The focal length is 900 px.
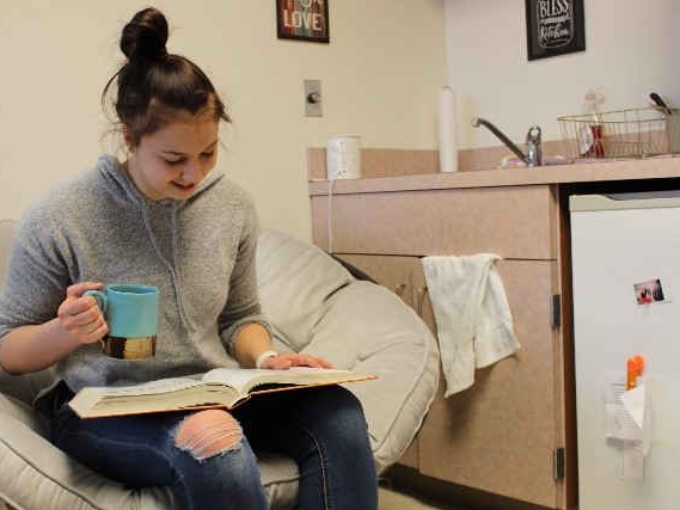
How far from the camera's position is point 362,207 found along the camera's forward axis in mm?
2464

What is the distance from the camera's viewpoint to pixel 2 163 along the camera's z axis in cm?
203

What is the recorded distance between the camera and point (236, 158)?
8.09 feet

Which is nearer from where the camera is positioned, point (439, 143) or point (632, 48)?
point (632, 48)

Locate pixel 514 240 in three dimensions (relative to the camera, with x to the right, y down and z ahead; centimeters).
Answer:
(40, -3, 209)

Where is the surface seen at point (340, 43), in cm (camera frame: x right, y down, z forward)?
(0, -63, 270)

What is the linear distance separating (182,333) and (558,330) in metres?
0.92

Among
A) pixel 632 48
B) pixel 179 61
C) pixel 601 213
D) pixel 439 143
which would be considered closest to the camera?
pixel 179 61

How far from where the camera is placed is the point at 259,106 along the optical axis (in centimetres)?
250

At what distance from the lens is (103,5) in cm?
219

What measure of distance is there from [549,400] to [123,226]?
108cm

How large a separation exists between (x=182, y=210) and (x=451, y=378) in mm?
918

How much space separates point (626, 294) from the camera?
1.88 metres

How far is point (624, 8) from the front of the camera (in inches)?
98.8

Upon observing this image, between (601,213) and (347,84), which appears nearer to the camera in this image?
(601,213)

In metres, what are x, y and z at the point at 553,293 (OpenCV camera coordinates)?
(0.48, 0.09, 2.04)

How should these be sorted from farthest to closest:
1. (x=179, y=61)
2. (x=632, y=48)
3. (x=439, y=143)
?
(x=439, y=143), (x=632, y=48), (x=179, y=61)

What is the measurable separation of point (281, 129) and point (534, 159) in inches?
27.8

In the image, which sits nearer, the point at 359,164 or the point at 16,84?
the point at 16,84

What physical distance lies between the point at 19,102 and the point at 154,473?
113cm

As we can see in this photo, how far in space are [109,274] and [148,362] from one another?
158 millimetres

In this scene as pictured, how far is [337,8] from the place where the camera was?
8.85ft

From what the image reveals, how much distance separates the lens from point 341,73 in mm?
2702
